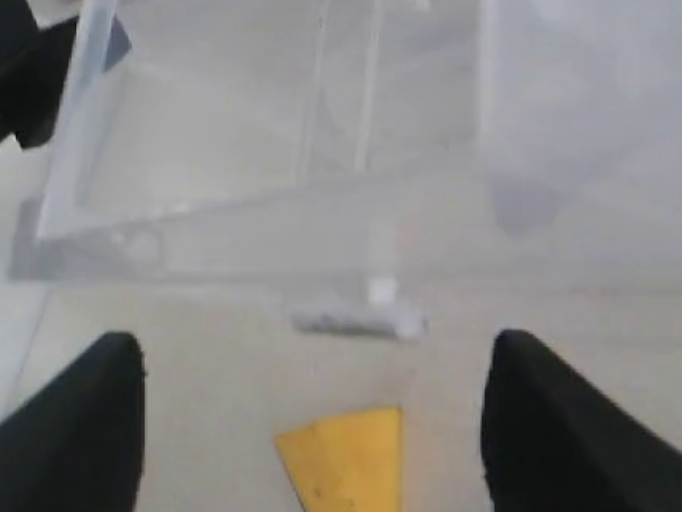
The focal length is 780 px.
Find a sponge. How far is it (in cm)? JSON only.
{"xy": [350, 485], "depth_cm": 31.7}
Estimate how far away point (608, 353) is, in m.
0.273
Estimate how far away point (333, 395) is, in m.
0.395
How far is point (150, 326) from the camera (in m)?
0.636
